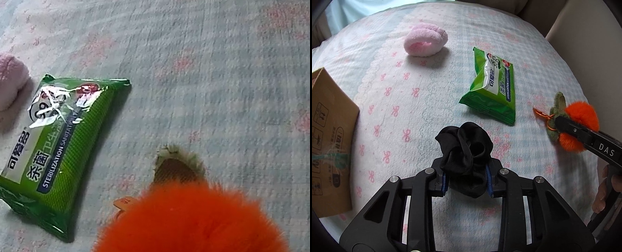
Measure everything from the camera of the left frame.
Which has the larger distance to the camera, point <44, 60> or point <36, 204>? Point <44, 60>.
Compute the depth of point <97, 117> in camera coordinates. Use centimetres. 19.0 cm.
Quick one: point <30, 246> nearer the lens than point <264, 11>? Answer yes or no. Yes.
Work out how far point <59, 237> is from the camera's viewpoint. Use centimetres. 16.4 cm.
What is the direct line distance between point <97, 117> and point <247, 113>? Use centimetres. 9.7 cm.
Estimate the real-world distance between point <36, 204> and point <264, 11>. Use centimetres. 22.1 cm.
